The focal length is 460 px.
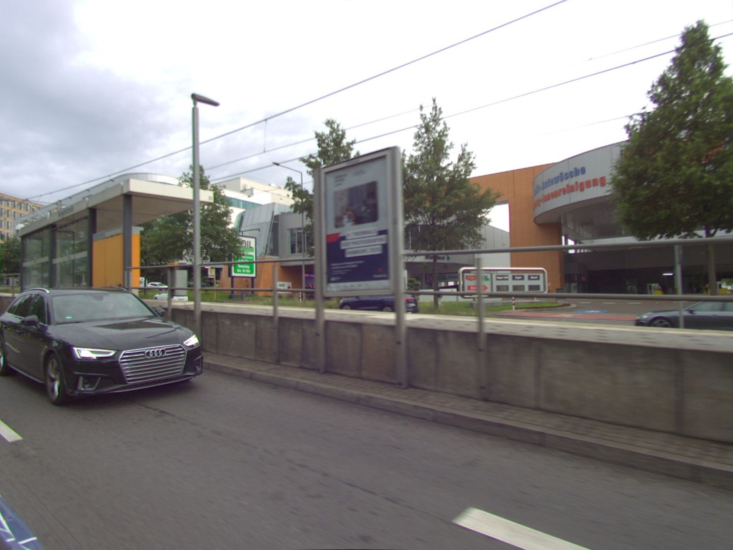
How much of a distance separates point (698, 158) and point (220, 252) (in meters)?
39.6

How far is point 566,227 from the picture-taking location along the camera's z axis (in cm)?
6595

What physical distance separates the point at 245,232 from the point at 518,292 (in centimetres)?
5284

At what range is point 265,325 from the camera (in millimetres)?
7570

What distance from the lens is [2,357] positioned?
711cm

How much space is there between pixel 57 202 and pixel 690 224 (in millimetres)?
38669

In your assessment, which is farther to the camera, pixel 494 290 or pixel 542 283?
pixel 542 283

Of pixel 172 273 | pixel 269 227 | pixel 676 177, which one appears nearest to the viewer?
pixel 172 273

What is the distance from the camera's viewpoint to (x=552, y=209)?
51.7 m

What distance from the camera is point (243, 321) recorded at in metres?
7.98

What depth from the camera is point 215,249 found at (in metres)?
47.6

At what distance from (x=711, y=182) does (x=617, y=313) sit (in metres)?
11.7

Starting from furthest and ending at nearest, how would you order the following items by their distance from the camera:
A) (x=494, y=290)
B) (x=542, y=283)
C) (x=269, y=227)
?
(x=269, y=227)
(x=542, y=283)
(x=494, y=290)

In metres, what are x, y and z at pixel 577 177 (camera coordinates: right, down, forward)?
(21.83, -9.84, 48.08)

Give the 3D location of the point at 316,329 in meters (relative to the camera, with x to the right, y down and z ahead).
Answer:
(-0.76, 0.79, 6.82)

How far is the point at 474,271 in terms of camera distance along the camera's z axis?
5051 mm

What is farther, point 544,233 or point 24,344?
point 544,233

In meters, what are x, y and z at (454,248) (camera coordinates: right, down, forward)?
(1.01, -0.30, 5.32)

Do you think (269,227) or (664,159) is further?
(269,227)

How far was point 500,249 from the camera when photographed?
5.01 m

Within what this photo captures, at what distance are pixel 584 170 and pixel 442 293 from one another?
48.1m

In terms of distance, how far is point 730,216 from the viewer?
21.1 meters

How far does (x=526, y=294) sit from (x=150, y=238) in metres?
46.7
